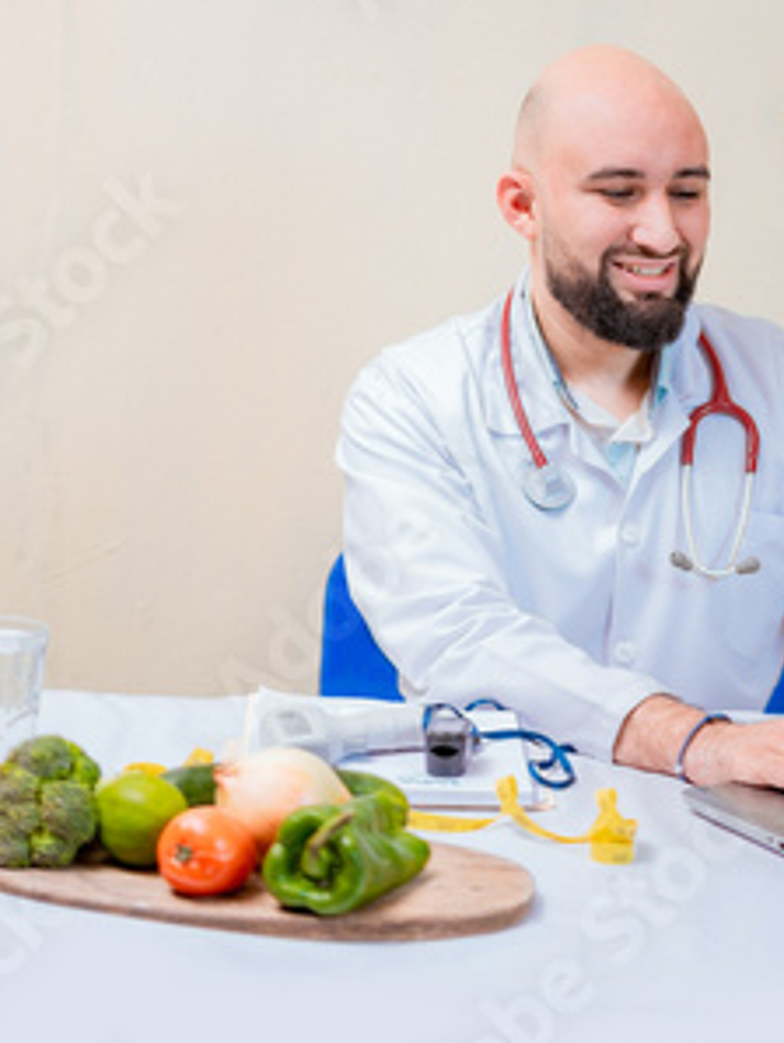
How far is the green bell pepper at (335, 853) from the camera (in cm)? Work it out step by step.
Edges: (274, 899), (404, 798)
Actual span ≈ 11.6 cm
Span in the image = √((404 - 274)² + (899 - 798)²) = 165 px
Focal length ≈ 1740 px
Depth = focal length × actual span / span in the image = 1740 × 11.6 / 165 = 122.3 cm
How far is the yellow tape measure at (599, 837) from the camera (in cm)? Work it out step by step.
Edges: (411, 812), (635, 851)
Actual span ≈ 18.7 cm
Span in the image = √((635 - 411)² + (851 - 812)²) = 227 px
Depth = focal length × actual span / span in the image = 1740 × 18.7 / 227 = 143.3 cm
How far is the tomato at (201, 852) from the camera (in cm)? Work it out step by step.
Edges: (156, 852), (260, 852)
Actual span ≈ 7.4 cm
Span in the image = 260 - 156 = 104 px
Depth = focal length × actual span / span in the image = 1740 × 7.4 / 104 = 123.8 cm
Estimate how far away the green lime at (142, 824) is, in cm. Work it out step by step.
Edges: (141, 770), (141, 869)
Actual span ≈ 7.3 cm
Span in the image = 869 - 770 = 99 px
Depth = focal length × actual span / span in the image = 1740 × 7.3 / 99 = 128.3 cm
